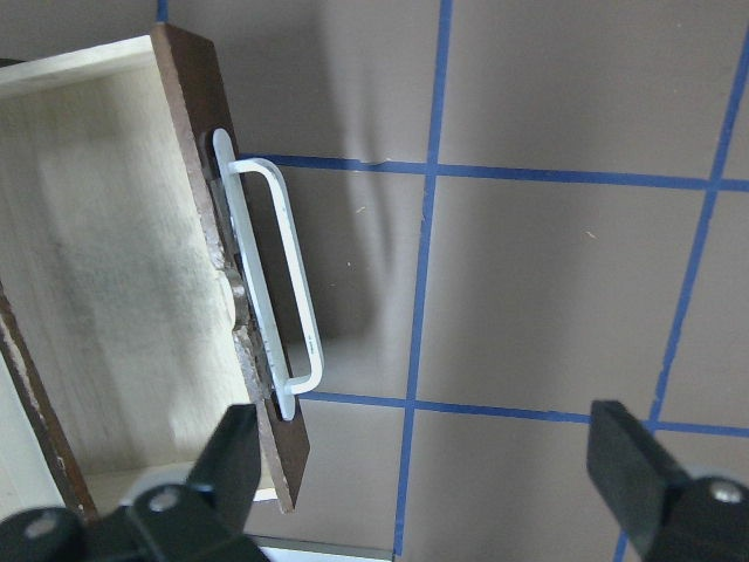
Along the line the hand is pointing, how far ahead of the fingertips does the drawer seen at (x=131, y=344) lie? A rough figure will do.
Roughly 24 cm.
Need the left-right offset of the drawer wrt the fingertips. A rough figure will do.
21 cm left.
